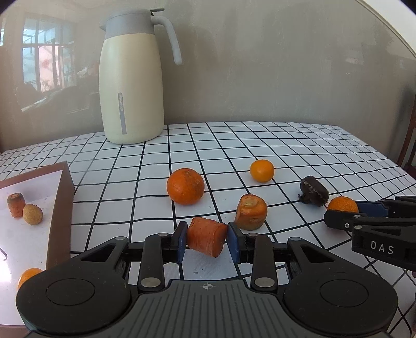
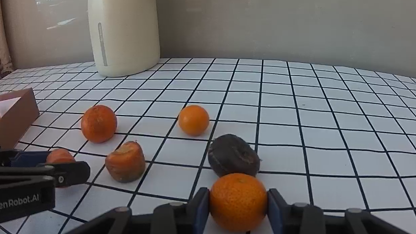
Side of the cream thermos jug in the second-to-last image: left.
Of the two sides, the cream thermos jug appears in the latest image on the left.
